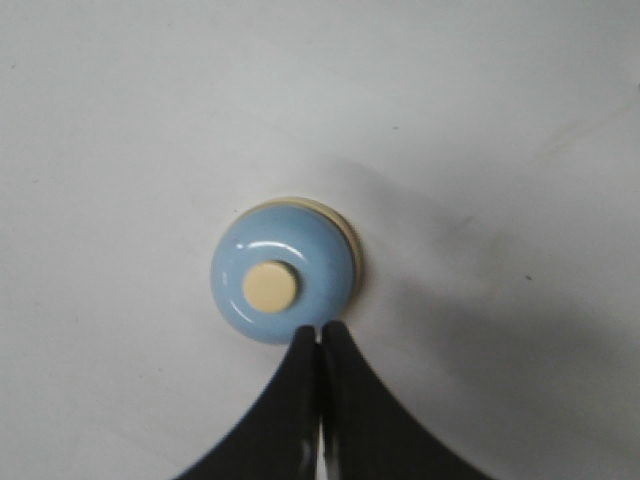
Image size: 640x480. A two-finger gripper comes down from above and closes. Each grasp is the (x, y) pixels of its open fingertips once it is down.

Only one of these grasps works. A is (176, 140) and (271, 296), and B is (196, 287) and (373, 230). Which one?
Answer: B

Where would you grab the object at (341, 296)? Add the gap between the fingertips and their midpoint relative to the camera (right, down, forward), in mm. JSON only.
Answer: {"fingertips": [[221, 202], [355, 330]], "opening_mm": 78, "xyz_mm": [-12, 16, 207]}

